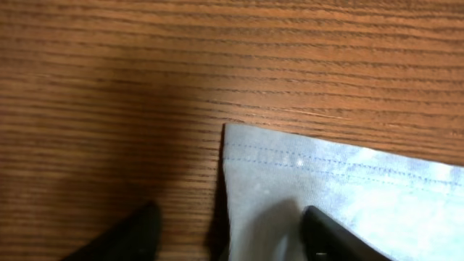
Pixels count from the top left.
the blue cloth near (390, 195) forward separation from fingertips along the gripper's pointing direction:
2 centimetres
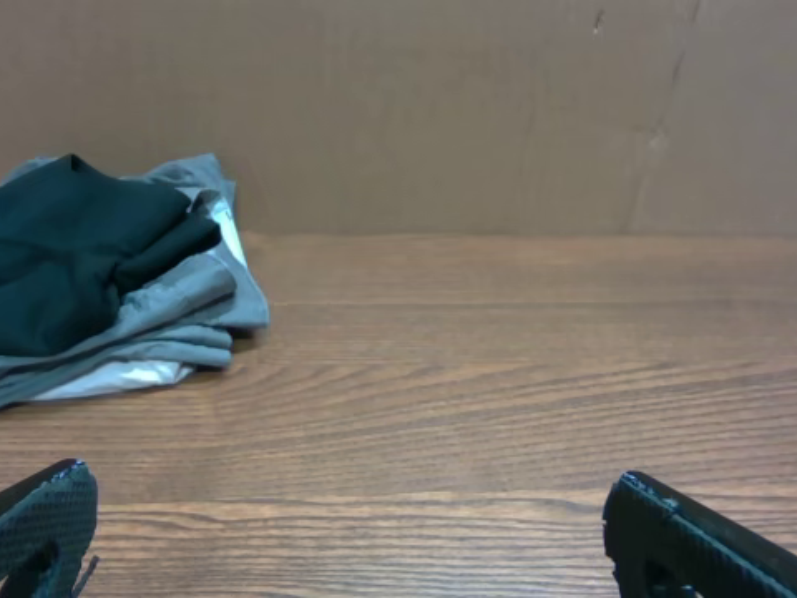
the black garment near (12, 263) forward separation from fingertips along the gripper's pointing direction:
26 centimetres
